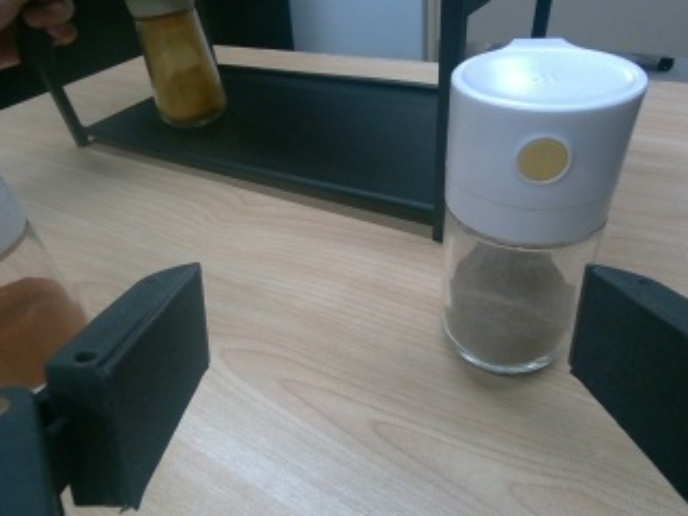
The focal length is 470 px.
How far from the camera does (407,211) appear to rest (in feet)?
1.070

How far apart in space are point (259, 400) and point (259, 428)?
0.015m

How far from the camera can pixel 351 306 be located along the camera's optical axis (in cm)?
26.6

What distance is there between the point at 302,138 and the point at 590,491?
35.1 centimetres

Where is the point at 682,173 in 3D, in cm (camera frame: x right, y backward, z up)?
(25.2, -34.4, 6.3)

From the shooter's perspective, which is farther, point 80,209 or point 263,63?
point 263,63

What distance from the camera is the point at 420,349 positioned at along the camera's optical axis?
23.6 centimetres

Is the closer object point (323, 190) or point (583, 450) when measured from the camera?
point (583, 450)

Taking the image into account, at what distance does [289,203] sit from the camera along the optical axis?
0.366 meters

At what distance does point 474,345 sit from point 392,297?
0.065m

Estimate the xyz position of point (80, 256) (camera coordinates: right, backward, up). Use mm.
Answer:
(-190, -338, 1)

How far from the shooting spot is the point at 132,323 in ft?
0.239

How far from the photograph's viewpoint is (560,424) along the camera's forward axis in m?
0.196

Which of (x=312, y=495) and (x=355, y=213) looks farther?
(x=355, y=213)

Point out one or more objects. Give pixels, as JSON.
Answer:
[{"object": "grey-pepper jar", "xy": [525, 203]}]

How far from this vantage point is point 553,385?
0.211 m

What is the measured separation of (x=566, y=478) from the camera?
179 mm

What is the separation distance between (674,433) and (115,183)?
1.481 ft
